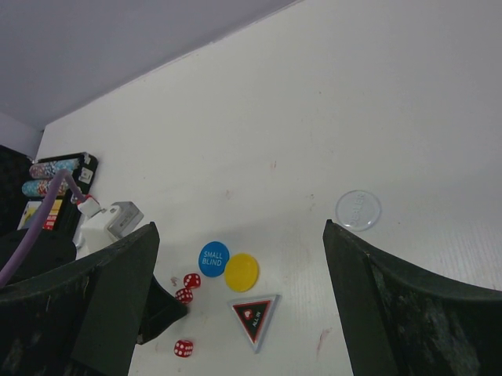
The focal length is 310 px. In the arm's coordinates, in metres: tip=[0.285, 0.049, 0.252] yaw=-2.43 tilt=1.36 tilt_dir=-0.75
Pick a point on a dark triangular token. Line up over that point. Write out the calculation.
Dark triangular token: at (255, 311)
Where the gripper would land: (351, 290)
Gap right in the image ≈ -0.116 m
Gap up in the image ≈ -0.016 m
Image right, in the arm's axes = (cos(yaw), sin(yaw)) = (cos(-2.43), sin(-2.43)) = (-0.757, -0.653)
Image up, in the arm's axes = (-sin(yaw), cos(yaw)) = (0.653, -0.757)
Move = gap right × image right + gap up × image up = -0.116 × (-0.757, -0.653) + (-0.016) × (0.653, -0.757) = (0.077, 0.088) m
Target = tip + move = (0.285, 0.049) + (0.077, 0.088) = (0.362, 0.137) m
Length of the move = √(0.077² + 0.088²) = 0.117 m
Lined up before moving (within 0.02 m)? 0.117 ≥ 0.02, so no
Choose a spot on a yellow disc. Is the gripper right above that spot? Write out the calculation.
Yellow disc: at (241, 269)
Where the gripper would land: (351, 290)
Gap right in the image ≈ -0.137 m
Gap up in the image ≈ 0.037 m
Image right, in the arm's axes = (cos(yaw), sin(yaw)) = (cos(-2.43), sin(-2.43)) = (-0.757, -0.653)
Image up, in the arm's axes = (-sin(yaw), cos(yaw)) = (0.653, -0.757)
Move = gap right × image right + gap up × image up = -0.137 × (-0.757, -0.653) + 0.037 × (0.653, -0.757) = (0.128, 0.061) m
Target = tip + move = (0.285, 0.049) + (0.128, 0.061) = (0.413, 0.110) m
Length of the move = √(0.128² + 0.061²) = 0.142 m
Lined up (within 0.02 m)? 0.142 ≥ 0.02, so no
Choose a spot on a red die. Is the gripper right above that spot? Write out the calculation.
Red die: at (183, 348)
Where the gripper would land: (351, 290)
Gap right in the image ≈ -0.225 m
Gap up in the image ≈ -0.057 m
Image right, in the arm's axes = (cos(yaw), sin(yaw)) = (cos(-2.43), sin(-2.43)) = (-0.757, -0.653)
Image up, in the arm's axes = (-sin(yaw), cos(yaw)) = (0.653, -0.757)
Move = gap right × image right + gap up × image up = -0.225 × (-0.757, -0.653) + (-0.057) × (0.653, -0.757) = (0.133, 0.190) m
Target = tip + move = (0.285, 0.049) + (0.133, 0.190) = (0.418, 0.239) m
Length of the move = √(0.133² + 0.190²) = 0.232 m
Lined up (within 0.02 m)? 0.232 ≥ 0.02, so no
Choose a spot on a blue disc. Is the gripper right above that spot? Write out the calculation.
Blue disc: at (213, 258)
Where the gripper would land: (351, 290)
Gap right in the image ≈ -0.182 m
Gap up in the image ≈ 0.057 m
Image right, in the arm's axes = (cos(yaw), sin(yaw)) = (cos(-2.43), sin(-2.43)) = (-0.757, -0.653)
Image up, in the arm's axes = (-sin(yaw), cos(yaw)) = (0.653, -0.757)
Move = gap right × image right + gap up × image up = -0.182 × (-0.757, -0.653) + 0.057 × (0.653, -0.757) = (0.175, 0.076) m
Target = tip + move = (0.285, 0.049) + (0.175, 0.076) = (0.460, 0.125) m
Length of the move = √(0.175² + 0.076²) = 0.191 m
Lined up (within 0.02 m)? 0.191 ≥ 0.02, so no
